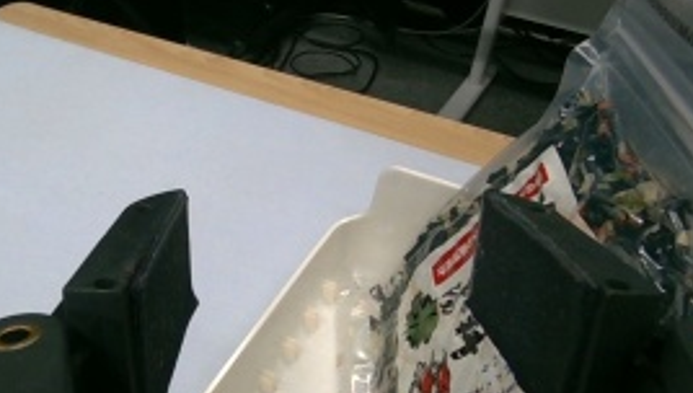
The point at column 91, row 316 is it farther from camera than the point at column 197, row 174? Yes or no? No
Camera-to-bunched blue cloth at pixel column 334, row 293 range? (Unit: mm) Can't see any bunched blue cloth
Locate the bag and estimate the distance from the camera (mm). column 629, row 174, 209 mm
